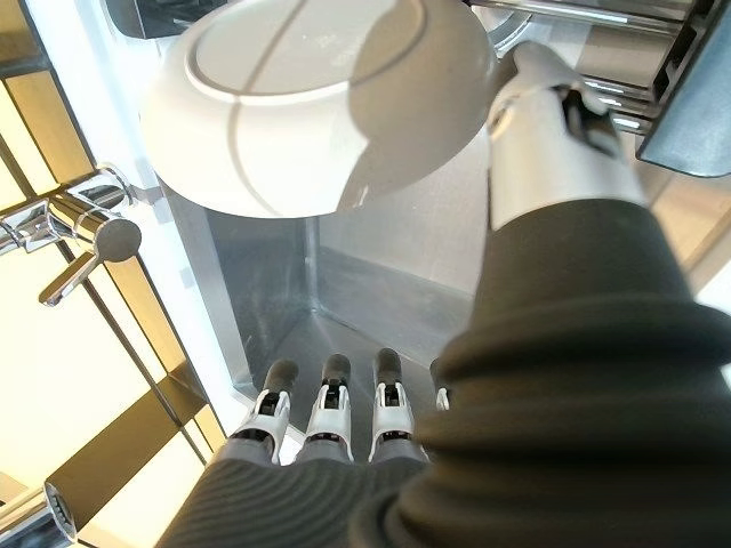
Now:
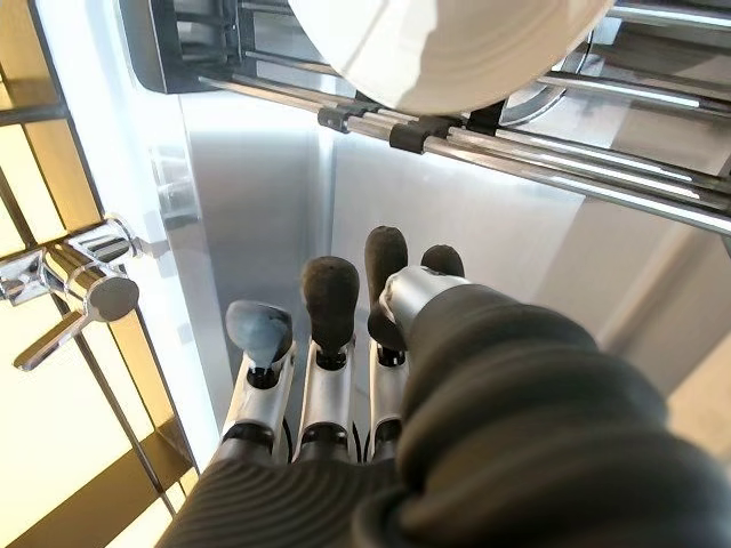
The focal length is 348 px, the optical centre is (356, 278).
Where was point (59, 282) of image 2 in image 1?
[67, 228]
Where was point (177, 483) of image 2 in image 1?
[193, 420]
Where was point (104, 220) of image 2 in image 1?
[97, 170]
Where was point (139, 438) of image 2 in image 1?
[155, 379]
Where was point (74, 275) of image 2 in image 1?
[80, 220]
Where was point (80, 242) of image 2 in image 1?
[78, 191]
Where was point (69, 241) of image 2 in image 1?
[68, 190]
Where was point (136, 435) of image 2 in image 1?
[151, 375]
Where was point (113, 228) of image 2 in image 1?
[107, 178]
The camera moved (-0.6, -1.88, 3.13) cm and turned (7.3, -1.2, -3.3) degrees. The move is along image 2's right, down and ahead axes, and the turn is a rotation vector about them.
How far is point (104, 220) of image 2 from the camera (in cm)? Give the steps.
Match in image 1: (97, 170)
Lens distortion: small
With the camera's turn undone = (97, 170) rotated by (-7.3, 1.2, 3.3) degrees = (121, 205)
Parallax in x = 121 − 104 = 17 px
Pixels from centre = 121 − 356 = -235 px
Depth = (focal length × move right − pixels from centre × move ahead) ÷ parallax = (348 × (-0.6) − (-235) × 3.13) ÷ 17 = (-208.8 − (-735.55)) ÷ 17 = 526.75 ÷ 17 = 31.0 cm
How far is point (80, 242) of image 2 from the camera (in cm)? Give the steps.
Match in image 1: (78, 191)
Lens distortion: small
With the camera's turn undone = (78, 191) rotated by (-7.3, 1.2, 3.3) degrees = (101, 223)
Parallax in x = 101 − 80 = 21 px
Pixels from centre = 101 − 356 = -255 px
Depth = (focal length × move right − pixels from centre × move ahead) ÷ parallax = (348 × (-0.6) − (-255) × 3.13) ÷ 21 = (-208.8 − (-798.15)) ÷ 21 = 589.35 ÷ 21 = 28.1 cm
